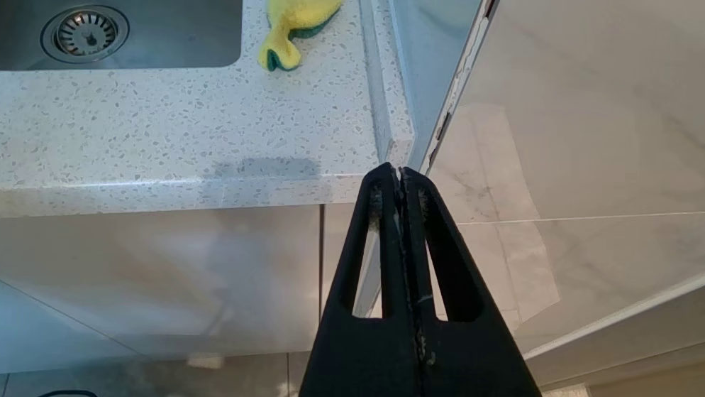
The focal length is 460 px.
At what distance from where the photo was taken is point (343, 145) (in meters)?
0.305

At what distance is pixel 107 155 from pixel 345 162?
152 millimetres

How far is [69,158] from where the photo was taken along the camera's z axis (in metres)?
0.286

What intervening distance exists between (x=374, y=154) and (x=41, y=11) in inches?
24.66

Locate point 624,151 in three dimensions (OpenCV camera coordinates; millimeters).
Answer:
(158, -27, 261)

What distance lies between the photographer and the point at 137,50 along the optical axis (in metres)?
0.628

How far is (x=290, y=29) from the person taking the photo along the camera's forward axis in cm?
34.7

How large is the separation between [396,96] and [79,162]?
0.206 metres

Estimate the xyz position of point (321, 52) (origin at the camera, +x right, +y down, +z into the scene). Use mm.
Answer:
(-23, -111, 348)

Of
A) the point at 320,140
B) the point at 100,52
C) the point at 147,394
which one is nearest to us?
the point at 320,140

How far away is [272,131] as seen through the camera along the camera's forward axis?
0.308 m

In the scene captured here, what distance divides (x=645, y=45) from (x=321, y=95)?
0.200 m

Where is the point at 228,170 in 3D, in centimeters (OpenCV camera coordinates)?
(-7.9, -1.8, 29.0)

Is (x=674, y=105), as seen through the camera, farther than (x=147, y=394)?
No

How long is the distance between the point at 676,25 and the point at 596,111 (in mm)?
53

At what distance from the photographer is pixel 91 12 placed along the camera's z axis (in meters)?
0.653

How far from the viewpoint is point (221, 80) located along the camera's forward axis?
328 millimetres

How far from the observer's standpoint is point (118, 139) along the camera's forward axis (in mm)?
295

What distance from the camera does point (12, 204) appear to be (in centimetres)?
27.7

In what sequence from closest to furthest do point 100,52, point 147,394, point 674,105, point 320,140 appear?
point 674,105 < point 320,140 < point 100,52 < point 147,394

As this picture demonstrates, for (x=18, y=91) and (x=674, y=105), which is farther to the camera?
(x=18, y=91)

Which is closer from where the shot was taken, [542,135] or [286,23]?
[542,135]

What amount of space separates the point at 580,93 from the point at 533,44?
0.148 ft
